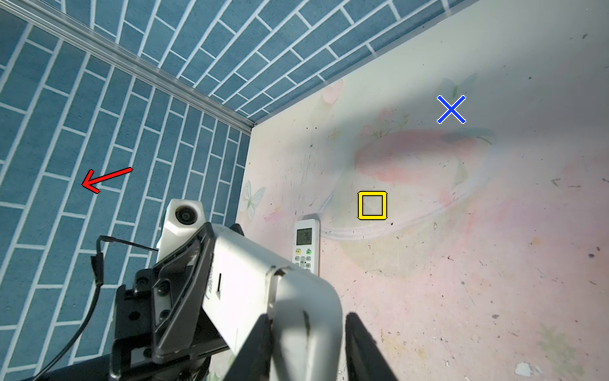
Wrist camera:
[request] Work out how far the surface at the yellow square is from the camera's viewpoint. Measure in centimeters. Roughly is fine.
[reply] 34 centimetres
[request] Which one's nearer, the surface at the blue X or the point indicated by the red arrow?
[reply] the surface at the blue X
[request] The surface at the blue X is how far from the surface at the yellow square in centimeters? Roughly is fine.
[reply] 15 centimetres
